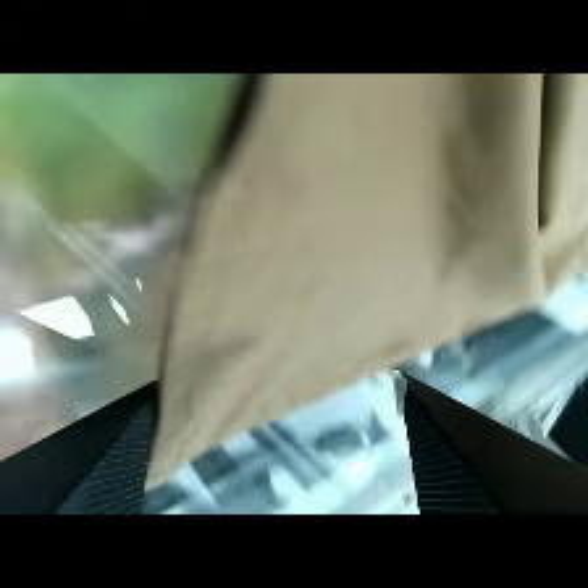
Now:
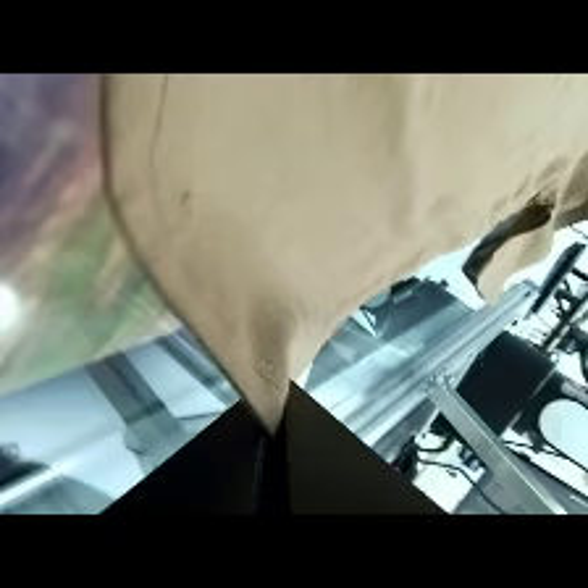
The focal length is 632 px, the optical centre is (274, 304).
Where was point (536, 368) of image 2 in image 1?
out of view
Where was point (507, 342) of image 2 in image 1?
out of view
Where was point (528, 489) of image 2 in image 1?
out of view
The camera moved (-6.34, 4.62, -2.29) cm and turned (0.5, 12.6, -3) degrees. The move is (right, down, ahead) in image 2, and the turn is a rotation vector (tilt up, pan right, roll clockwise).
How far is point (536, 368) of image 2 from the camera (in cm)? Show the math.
Match in image 1: out of view, so can't triangulate
Estimated depth ≈ 68.6 cm
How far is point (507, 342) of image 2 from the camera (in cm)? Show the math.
Match in image 1: out of view, so can't triangulate
Estimated depth ≈ 70.8 cm
